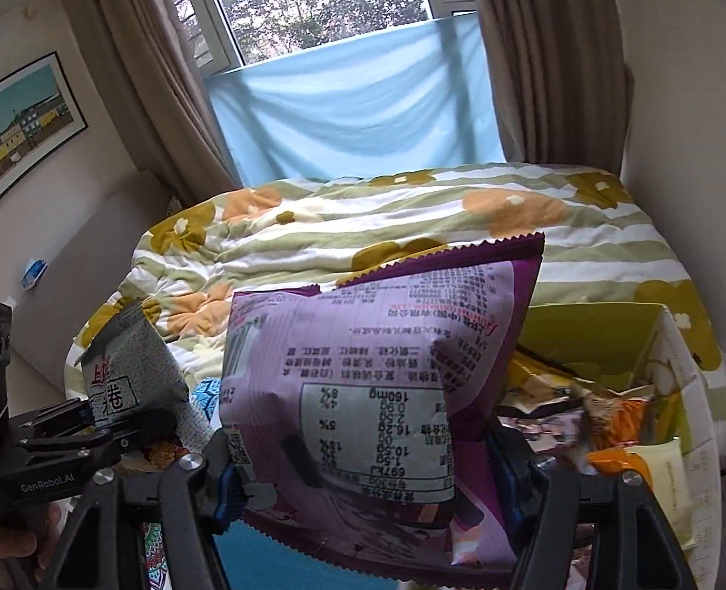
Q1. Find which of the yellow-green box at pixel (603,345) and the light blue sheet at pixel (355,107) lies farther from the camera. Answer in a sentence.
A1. Between the light blue sheet at pixel (355,107) and the yellow-green box at pixel (603,345), the one that lies farther from the camera is the light blue sheet.

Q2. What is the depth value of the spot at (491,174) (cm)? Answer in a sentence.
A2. The camera is separated from the spot at (491,174) by 102.7cm.

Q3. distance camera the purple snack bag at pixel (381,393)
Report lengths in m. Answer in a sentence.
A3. The purple snack bag at pixel (381,393) lies at roughly 0.067m from the camera.

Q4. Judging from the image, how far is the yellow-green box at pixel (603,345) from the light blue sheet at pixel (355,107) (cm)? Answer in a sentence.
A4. The real-world distance between the yellow-green box at pixel (603,345) and the light blue sheet at pixel (355,107) is approximately 134.6cm.

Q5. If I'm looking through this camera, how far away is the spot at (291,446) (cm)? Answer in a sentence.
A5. The range from the camera to the spot at (291,446) is 7.2cm.

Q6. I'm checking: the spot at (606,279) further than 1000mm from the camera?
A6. No.

